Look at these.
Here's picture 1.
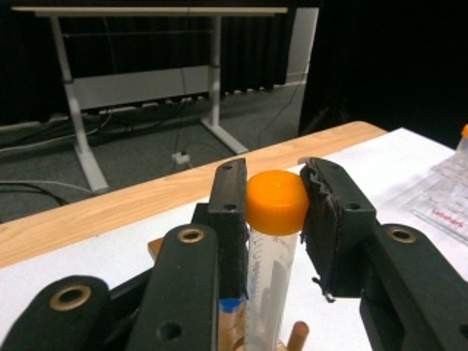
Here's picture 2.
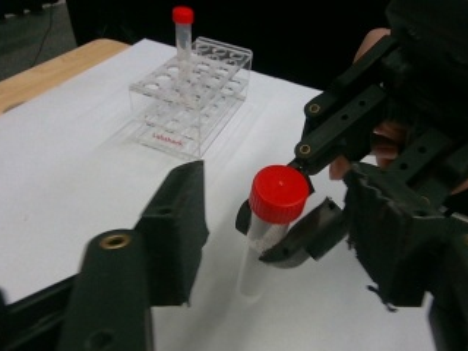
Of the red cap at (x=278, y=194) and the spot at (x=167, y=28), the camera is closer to the red cap at (x=278, y=194).
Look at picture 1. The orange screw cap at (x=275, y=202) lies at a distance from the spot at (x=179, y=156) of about 1.61 meters.
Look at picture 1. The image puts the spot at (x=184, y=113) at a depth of 2.18 meters.
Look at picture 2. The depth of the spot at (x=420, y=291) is 0.08 meters.
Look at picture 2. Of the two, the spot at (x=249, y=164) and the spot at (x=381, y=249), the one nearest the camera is the spot at (x=381, y=249).
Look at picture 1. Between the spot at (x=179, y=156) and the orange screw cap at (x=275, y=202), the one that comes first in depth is the orange screw cap at (x=275, y=202).
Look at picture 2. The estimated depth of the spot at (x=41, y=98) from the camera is 0.42 meters.
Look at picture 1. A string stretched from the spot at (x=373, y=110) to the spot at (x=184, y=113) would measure 1.27 meters.
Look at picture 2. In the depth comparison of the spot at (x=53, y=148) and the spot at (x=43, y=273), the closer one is the spot at (x=43, y=273).
